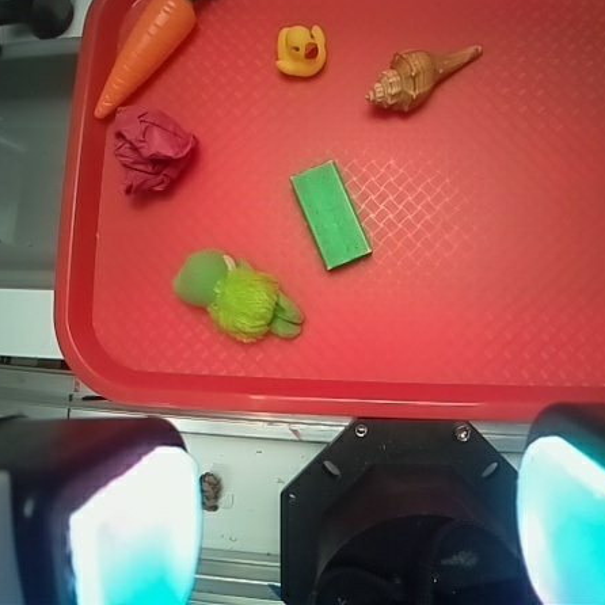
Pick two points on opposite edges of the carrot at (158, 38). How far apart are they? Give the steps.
Physical size ≈ 3.0 cm
Edge pixels: (134, 23), (174, 49)
Size in the image = √((174 − 134)² + (49 − 23)²) = 48 px
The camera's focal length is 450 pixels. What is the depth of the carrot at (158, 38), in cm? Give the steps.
Distance from the camera = focal length × physical size / size in the image = 450 × 3.0 / 48 = 28.1 cm
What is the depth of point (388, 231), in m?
0.283
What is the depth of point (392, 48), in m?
0.292
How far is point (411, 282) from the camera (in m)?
0.281
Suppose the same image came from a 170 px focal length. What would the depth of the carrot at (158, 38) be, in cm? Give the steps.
Distance from the camera = focal length × physical size / size in the image = 170 × 3.0 / 48 = 10.6 cm
